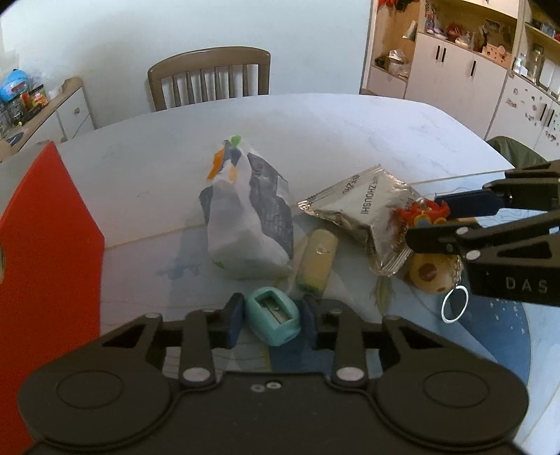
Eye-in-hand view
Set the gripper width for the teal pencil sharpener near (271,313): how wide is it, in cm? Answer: 3 centimeters.
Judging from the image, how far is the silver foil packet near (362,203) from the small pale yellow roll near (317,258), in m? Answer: 0.06 meters.
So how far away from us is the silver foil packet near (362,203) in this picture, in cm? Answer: 20 centimeters.
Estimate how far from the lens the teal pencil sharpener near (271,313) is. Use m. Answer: 0.13 meters.
